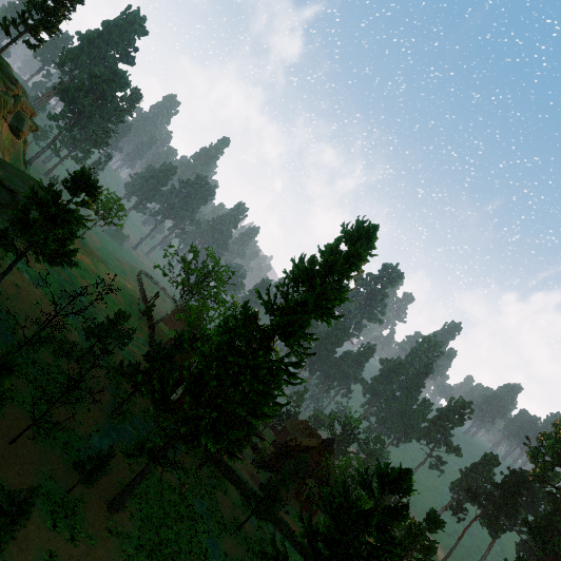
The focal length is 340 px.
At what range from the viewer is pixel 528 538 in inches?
2798

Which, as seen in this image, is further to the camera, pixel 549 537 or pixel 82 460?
pixel 549 537

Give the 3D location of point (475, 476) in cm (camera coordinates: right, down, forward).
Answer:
(4554, 4628, 8032)

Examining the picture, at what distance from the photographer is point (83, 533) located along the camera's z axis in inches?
697

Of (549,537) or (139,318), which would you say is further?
(549,537)

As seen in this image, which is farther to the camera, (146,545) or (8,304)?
(8,304)

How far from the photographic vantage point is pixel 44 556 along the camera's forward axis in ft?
49.5

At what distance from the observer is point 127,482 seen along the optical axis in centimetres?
2288

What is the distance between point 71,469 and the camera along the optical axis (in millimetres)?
20210

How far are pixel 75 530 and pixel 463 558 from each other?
97433mm

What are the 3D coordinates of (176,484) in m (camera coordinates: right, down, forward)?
(-8.52, 16.69, 26.43)

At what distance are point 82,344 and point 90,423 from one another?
441 inches

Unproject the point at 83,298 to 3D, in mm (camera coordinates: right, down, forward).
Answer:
(-25332, 2458, 41894)

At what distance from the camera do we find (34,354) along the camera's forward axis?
24881mm

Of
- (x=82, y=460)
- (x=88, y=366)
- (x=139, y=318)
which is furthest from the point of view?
(x=139, y=318)

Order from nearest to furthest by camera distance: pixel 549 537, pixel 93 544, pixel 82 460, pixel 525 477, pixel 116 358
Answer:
pixel 93 544, pixel 82 460, pixel 116 358, pixel 549 537, pixel 525 477

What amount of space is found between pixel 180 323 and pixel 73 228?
50348 millimetres

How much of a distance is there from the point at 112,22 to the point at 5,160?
57112 millimetres

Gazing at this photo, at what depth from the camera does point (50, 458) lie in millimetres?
19664

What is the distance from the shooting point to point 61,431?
21.7m

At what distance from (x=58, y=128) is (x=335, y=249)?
8004cm

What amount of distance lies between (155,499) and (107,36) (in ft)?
314

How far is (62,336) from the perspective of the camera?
30.3m
